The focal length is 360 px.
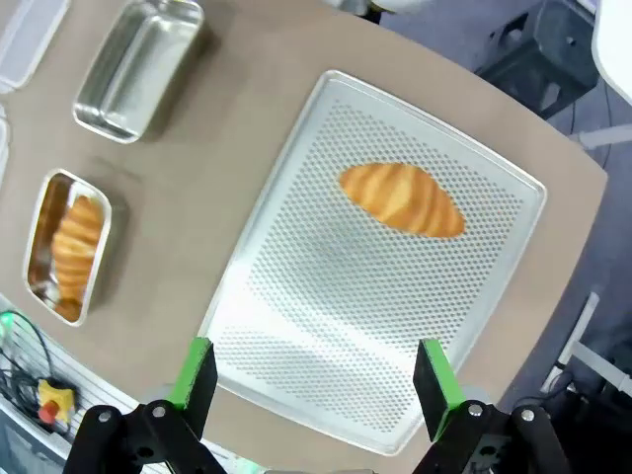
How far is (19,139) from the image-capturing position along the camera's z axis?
0.41 metres

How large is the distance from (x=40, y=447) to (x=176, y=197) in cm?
77.2

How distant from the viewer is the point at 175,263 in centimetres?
42.1

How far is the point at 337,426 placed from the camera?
43.3 centimetres

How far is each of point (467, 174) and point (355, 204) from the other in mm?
137

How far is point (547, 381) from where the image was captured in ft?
4.26

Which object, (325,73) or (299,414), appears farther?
(299,414)

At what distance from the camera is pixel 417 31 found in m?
1.19

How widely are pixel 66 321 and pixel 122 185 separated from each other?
196 mm

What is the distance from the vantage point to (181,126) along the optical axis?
0.40m

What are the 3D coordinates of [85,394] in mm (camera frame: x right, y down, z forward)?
(-502, 327, 611)

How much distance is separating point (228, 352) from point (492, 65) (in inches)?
47.30

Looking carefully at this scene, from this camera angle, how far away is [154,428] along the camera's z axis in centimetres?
8.4

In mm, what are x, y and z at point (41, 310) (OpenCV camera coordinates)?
(-441, 107, 445)

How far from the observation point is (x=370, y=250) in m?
0.41

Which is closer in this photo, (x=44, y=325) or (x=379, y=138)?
(x=379, y=138)

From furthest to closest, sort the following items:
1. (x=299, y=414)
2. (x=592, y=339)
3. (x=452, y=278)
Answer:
1. (x=592, y=339)
2. (x=299, y=414)
3. (x=452, y=278)

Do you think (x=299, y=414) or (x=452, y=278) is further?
(x=299, y=414)

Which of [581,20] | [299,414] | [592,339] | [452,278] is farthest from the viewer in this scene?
[592,339]

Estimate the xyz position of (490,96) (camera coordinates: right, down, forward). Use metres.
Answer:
(0.211, -0.180, 0.375)

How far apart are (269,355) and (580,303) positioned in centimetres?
147.9

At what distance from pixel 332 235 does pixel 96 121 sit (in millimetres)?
339

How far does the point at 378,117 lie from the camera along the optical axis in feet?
1.27
